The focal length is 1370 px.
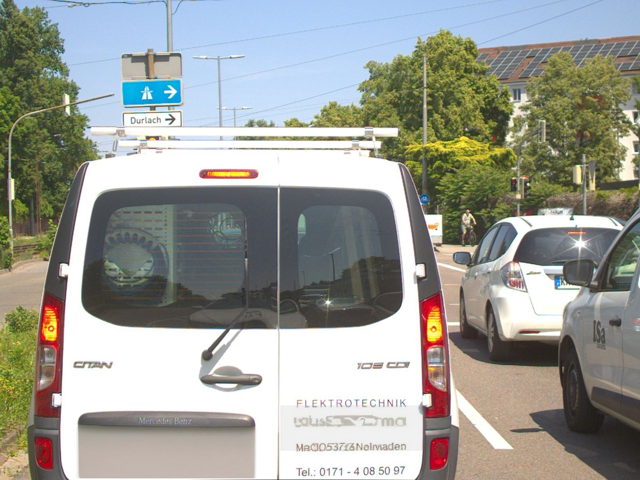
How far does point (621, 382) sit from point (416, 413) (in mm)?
3530

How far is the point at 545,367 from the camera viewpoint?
45.9 feet

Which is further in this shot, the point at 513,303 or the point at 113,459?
the point at 513,303

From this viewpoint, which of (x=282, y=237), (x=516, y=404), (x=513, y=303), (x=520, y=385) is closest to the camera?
(x=282, y=237)

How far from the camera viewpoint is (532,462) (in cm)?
859

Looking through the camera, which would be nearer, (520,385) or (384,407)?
(384,407)

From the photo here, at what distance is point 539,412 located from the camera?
10.8 meters

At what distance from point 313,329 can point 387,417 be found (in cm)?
44

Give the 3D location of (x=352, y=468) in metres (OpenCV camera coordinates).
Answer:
(0.12, 0.87, 5.25)

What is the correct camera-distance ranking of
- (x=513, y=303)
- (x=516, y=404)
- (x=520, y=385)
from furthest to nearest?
(x=513, y=303)
(x=520, y=385)
(x=516, y=404)

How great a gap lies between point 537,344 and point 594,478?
231 inches

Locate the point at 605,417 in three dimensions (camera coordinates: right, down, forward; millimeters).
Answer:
(1939, 1200, 9353)

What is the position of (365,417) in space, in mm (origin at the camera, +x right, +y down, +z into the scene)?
(173, 678, 5275)

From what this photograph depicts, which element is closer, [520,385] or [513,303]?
[520,385]

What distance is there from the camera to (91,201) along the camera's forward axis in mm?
5340

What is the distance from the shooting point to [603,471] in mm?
8361

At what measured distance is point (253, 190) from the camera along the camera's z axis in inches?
227

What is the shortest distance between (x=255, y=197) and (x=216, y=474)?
1.06 meters

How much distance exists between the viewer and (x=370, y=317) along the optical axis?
554cm

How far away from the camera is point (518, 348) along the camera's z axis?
14019mm

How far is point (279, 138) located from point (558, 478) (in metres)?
3.53

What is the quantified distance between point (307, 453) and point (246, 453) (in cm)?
23

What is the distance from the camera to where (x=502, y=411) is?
10806 millimetres
